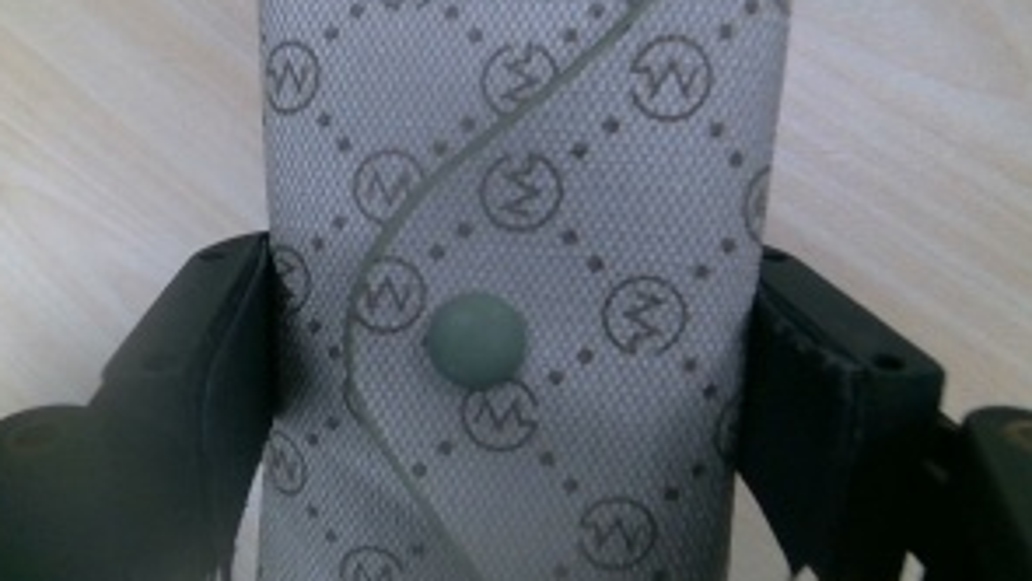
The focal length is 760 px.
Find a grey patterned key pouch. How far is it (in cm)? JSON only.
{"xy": [522, 110], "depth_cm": 7.3}
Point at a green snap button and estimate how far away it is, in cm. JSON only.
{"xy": [474, 334], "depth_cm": 7.7}
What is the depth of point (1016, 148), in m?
0.161
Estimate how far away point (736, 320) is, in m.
0.078
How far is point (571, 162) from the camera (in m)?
0.073
